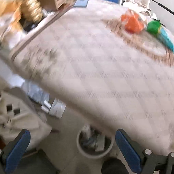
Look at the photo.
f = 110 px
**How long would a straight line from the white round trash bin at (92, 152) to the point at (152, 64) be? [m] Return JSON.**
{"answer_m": 0.633}

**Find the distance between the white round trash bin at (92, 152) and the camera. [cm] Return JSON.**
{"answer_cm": 61.0}

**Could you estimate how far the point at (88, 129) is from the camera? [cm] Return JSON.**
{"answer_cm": 61.5}

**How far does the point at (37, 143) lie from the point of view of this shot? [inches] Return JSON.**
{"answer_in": 18.5}

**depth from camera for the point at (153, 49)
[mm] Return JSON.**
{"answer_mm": 340}

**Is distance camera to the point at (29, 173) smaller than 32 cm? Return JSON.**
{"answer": false}

